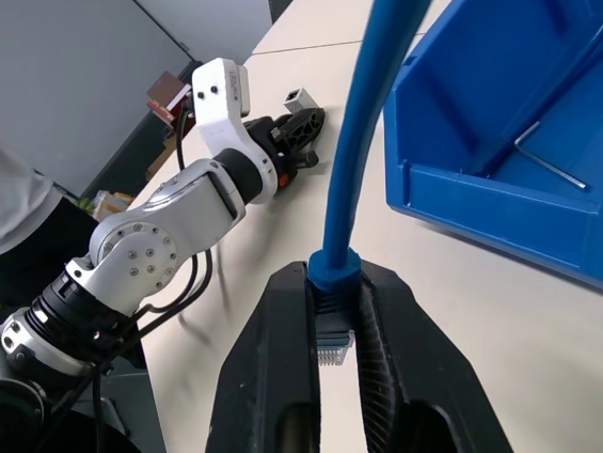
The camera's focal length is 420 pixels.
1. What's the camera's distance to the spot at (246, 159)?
around 0.336 m
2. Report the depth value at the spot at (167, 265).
around 0.293 m
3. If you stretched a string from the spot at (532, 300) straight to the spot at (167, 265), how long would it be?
around 0.223 m
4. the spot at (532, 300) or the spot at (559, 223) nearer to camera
the spot at (559, 223)
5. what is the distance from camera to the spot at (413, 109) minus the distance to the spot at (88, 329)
around -0.070 m
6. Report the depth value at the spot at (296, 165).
around 0.376 m
